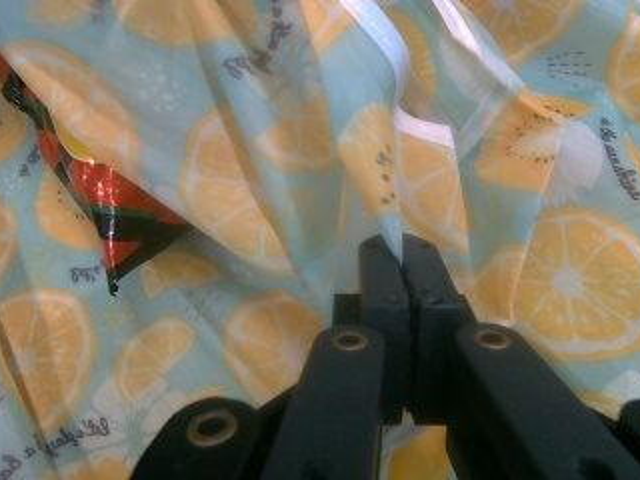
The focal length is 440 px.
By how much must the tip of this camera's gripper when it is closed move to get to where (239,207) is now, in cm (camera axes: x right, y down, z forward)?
(-4.1, -1.6, 2.0)

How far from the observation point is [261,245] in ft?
0.425

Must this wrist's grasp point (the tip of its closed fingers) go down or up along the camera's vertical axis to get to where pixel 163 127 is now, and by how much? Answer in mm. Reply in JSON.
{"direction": "up", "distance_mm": 40}

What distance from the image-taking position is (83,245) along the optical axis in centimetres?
16.4

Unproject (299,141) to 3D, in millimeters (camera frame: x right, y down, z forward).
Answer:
(-6, -29, 126)

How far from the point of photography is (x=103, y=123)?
5.16 inches

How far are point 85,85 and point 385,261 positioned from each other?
10.4 centimetres

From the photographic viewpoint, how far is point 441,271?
3.44 inches

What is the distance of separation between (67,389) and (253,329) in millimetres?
59

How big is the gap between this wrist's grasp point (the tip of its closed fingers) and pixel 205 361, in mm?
69

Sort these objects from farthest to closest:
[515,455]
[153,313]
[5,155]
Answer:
[5,155] → [153,313] → [515,455]

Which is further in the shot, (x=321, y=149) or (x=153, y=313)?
(x=153, y=313)

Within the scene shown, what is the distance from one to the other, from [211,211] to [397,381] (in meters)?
0.078

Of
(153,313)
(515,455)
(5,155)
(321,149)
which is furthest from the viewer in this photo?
(5,155)

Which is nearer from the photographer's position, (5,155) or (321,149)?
(321,149)

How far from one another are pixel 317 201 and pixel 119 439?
9.0 cm

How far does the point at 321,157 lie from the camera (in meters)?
0.124

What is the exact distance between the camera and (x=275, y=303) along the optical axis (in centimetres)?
14.6

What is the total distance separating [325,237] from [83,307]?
9.0 centimetres

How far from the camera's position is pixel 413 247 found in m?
0.099

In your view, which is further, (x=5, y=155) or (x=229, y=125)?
(x=5, y=155)

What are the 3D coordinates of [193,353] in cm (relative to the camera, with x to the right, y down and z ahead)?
(-4.0, 3.6, 14.2)

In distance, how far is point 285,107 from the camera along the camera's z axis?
0.128 metres

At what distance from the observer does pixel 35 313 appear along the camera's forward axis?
153 mm

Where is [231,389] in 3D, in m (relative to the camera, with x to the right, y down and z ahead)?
(-0.027, 0.046, 0.135)

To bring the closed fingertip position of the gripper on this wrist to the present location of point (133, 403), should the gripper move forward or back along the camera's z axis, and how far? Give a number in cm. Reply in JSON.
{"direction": "forward", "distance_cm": 2.5}
